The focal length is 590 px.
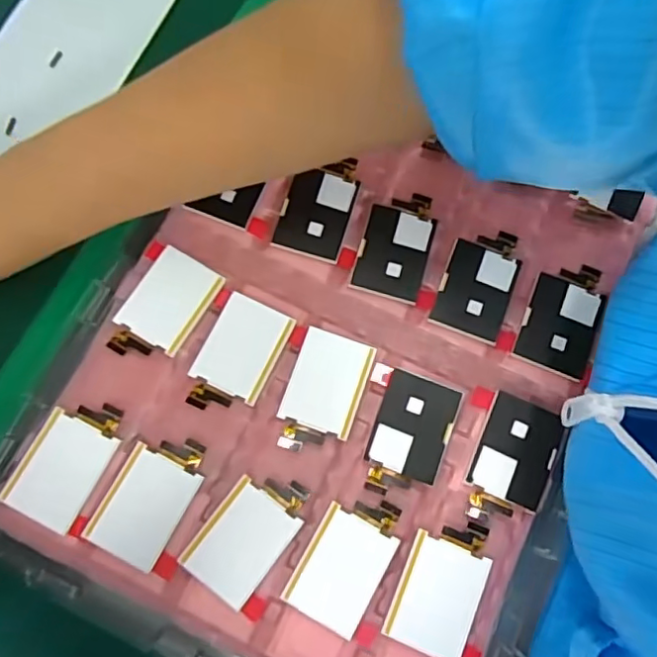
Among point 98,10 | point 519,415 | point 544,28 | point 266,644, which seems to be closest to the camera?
point 544,28

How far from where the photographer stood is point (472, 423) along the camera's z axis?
0.925ft

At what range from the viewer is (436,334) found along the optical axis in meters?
0.296

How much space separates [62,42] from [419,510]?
1.061 feet

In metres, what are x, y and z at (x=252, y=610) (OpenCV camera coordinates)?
(-0.033, 0.123, 0.255)

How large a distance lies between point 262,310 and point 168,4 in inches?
8.19

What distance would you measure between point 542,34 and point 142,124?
154mm

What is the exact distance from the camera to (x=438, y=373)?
0.290 metres

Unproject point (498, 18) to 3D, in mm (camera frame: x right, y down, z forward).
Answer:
(54, -98, 186)

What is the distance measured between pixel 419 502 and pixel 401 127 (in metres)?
0.166

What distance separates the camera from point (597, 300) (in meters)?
0.293

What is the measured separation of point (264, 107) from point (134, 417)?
15.0 centimetres

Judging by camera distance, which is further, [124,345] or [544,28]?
[124,345]

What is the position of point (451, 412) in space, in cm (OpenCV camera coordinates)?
(5.8, 3.9, 27.7)

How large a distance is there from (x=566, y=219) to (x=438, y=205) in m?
0.068

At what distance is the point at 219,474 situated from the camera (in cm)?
27.1

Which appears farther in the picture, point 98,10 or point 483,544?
point 98,10

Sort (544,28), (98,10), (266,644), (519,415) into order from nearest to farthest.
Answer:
(544,28) < (266,644) < (519,415) < (98,10)

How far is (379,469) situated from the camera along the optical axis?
0.891 ft

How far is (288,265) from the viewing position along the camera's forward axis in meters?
0.303

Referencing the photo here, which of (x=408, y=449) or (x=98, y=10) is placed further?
(x=98, y=10)

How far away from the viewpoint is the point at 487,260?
0.300 metres

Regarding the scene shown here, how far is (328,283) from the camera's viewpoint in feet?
0.991
